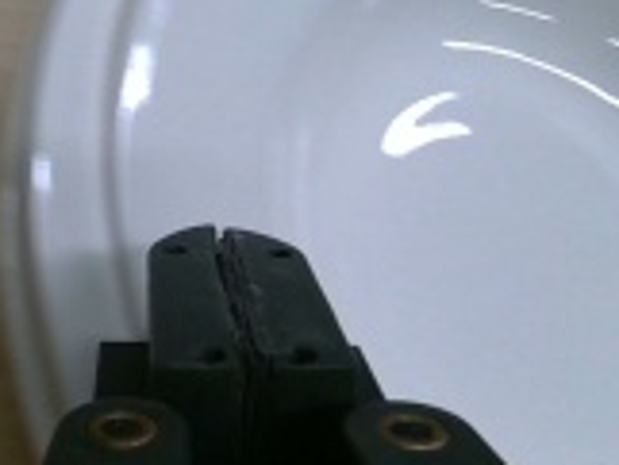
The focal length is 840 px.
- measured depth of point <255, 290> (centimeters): 9.3
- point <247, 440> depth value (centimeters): 8.1
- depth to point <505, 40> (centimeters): 21.0
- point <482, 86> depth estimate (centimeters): 20.7
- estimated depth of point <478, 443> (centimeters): 7.4
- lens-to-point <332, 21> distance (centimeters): 17.7
